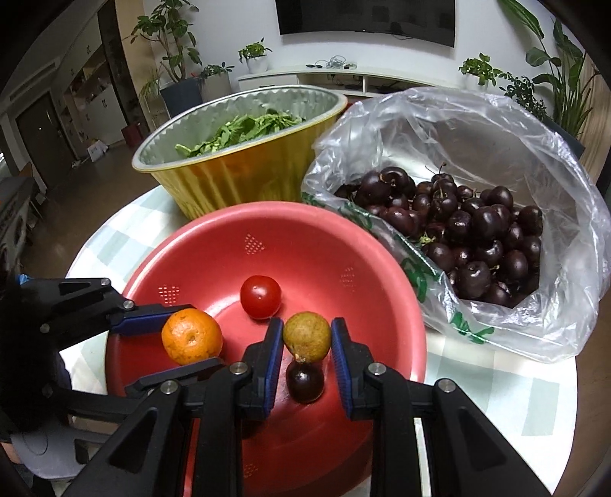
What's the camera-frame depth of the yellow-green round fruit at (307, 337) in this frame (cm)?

Somewhere near 10.7 centimeters.

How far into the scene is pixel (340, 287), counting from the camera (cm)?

15.6 centimeters or so.

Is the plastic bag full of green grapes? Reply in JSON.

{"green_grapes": false, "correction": "The clear plastic bag holds dark red cherries."}

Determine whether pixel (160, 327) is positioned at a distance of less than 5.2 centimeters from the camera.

no

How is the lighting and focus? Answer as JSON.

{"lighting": "bright and even", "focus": "mostly sharp"}

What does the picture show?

A black gripper reaches into a red basin holding a few small round fruits, beside a bag of dark cherries and a yellow bowl of leafy greens on a checked tabletop in a room with plants.

